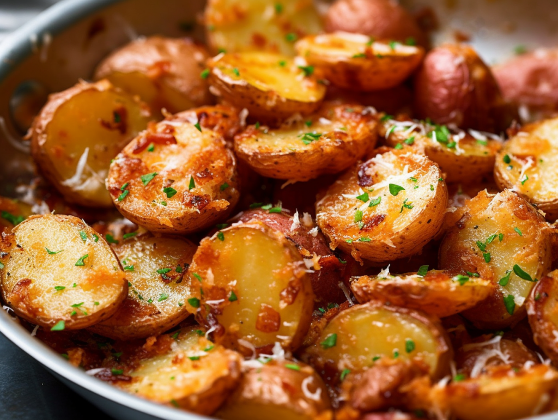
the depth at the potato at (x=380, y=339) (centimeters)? 30.2 centimeters
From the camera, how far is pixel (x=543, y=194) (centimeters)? 35.0 centimeters
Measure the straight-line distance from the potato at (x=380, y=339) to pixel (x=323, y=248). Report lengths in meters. 0.053 meters
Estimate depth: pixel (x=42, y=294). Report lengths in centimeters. 31.7 centimeters
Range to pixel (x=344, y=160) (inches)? 13.9 inches
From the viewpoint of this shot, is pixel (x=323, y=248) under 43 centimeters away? Yes
